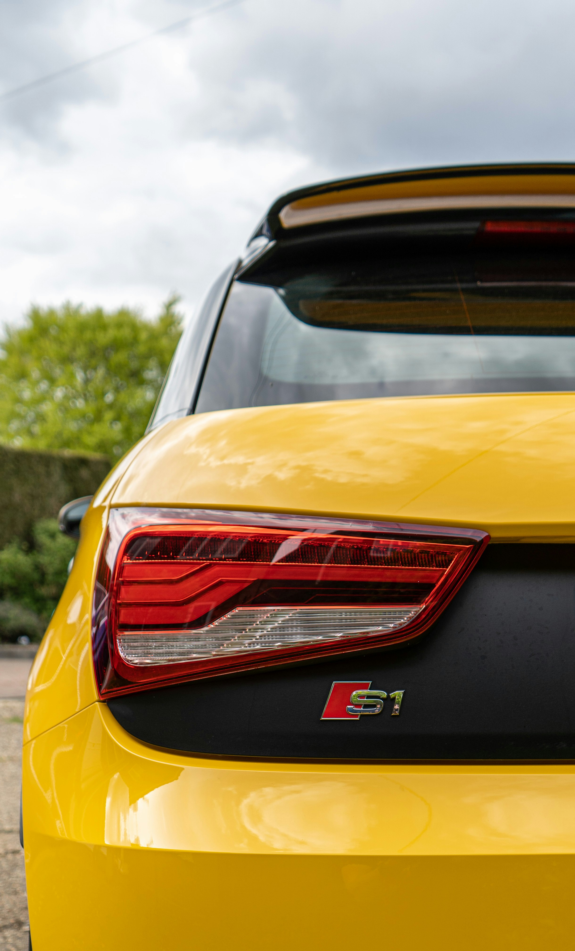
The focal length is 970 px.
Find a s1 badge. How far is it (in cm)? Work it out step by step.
Location: (357, 700)
Opposite edges: (326, 703), (402, 697)
Size in pixels = sqrt((402 - 326)**2 + (703 - 697)**2) = 76 px
Actual size ~ 7.6 cm
Distance = focal length * actual size / size in pixels = 970 * 7.6 / 76 = 97.0 cm
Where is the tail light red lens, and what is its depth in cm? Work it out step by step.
Location: (261, 592)
Opposite edges: (96, 611), (475, 560)
Size in pixels = sqrt((475 - 96)**2 + (611 - 560)**2) = 382 px
Actual size ~ 38.5 cm
Distance = focal length * actual size / size in pixels = 970 * 38.5 / 382 = 97.8 cm
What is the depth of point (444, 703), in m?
0.974
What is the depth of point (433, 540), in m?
0.969
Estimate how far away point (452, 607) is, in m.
0.983
